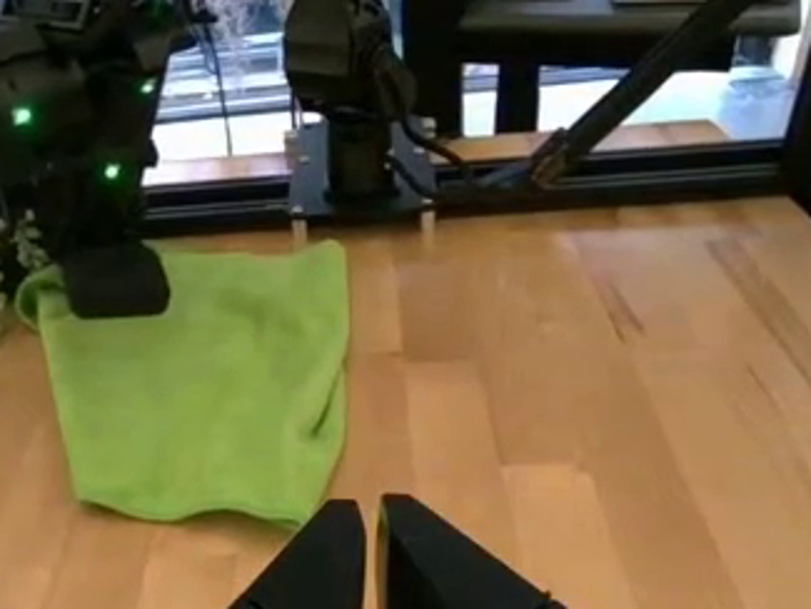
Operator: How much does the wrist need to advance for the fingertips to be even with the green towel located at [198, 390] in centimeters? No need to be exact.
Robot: 37
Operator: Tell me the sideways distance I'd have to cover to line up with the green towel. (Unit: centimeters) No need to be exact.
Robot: 7 to the left
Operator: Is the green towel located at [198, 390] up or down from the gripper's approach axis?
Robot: down
